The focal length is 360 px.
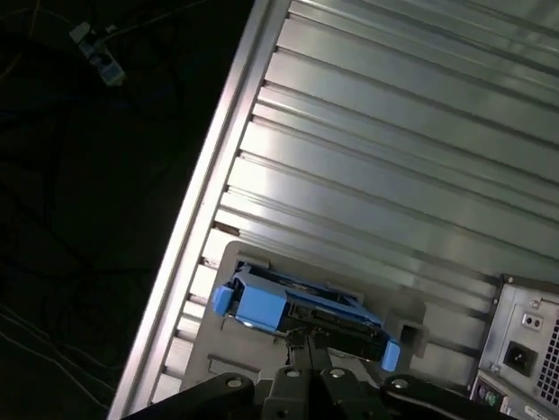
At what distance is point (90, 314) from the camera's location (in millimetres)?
1176

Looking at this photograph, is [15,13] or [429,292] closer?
[429,292]

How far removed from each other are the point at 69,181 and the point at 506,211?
124.1 centimetres

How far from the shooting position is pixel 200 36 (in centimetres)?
121.7

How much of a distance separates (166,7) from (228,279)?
119.6 cm

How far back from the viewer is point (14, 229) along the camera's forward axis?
3.850ft

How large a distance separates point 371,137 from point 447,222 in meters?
0.122

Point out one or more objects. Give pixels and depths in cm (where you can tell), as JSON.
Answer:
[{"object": "grey holder plate", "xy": [233, 260]}, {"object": "disk", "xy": [302, 310], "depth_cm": 21.8}]

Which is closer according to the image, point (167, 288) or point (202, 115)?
point (167, 288)

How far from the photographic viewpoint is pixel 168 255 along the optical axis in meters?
0.371

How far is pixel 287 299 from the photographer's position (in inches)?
8.73

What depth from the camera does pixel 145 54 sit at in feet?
3.960

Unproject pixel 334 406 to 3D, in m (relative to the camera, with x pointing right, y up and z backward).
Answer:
(0.015, -0.053, -0.096)

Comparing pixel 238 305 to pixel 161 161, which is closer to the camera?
pixel 238 305

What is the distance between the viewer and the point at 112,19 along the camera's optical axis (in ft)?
3.957

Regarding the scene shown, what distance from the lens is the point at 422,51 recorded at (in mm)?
387

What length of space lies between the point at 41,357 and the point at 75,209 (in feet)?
1.668

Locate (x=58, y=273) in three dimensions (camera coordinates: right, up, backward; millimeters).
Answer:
(-736, -212, -1175)
